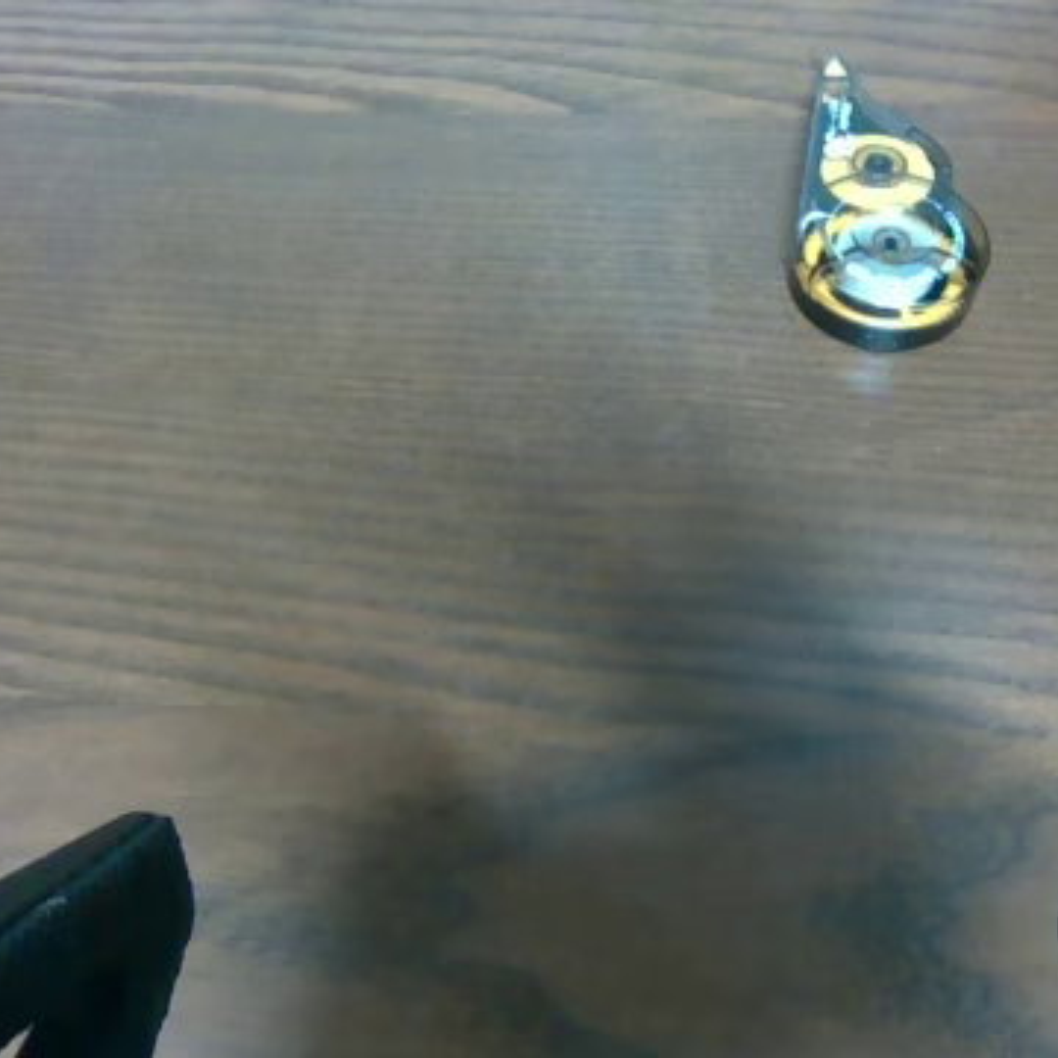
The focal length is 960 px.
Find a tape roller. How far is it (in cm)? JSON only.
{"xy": [889, 260], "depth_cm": 22.7}
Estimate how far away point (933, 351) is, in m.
0.229
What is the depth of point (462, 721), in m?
0.188
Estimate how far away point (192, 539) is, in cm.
20.8
